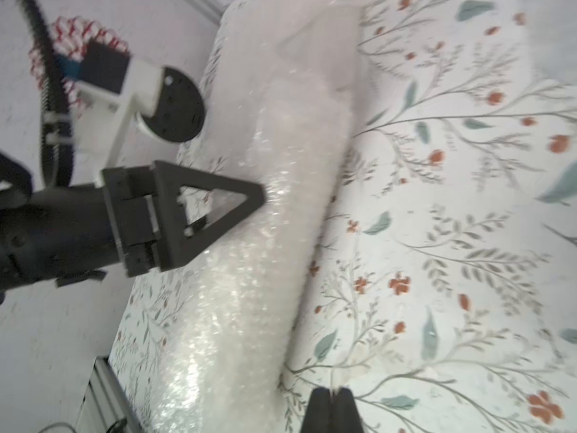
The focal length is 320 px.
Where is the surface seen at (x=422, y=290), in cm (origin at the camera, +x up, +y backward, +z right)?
(-4.9, -21.5, 9.5)

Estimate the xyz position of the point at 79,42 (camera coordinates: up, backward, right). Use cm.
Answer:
(29.5, -65.4, -37.3)

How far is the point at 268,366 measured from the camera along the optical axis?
10.06 inches

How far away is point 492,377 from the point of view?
0.167m

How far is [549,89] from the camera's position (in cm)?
18.6

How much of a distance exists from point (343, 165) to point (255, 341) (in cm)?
16.9

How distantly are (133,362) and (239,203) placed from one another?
17.54 inches

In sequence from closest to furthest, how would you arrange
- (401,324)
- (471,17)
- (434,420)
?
(434,420), (401,324), (471,17)

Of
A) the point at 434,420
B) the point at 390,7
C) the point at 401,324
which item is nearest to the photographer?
the point at 434,420

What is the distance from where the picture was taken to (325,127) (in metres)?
0.266

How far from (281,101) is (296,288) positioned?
14.2cm

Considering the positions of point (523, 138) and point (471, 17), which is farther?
point (471, 17)

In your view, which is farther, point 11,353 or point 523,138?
point 11,353

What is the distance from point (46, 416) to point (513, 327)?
0.828m

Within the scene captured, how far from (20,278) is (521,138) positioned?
0.325m

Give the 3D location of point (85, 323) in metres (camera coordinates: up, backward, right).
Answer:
(-0.201, -0.698, -0.397)

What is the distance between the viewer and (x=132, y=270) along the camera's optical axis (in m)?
0.211

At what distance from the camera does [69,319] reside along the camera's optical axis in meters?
0.682

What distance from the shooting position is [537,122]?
0.186 meters

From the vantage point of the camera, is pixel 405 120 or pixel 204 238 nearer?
pixel 204 238

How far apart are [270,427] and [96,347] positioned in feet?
1.863

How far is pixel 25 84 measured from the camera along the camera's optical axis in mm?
598

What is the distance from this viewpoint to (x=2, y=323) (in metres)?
0.627
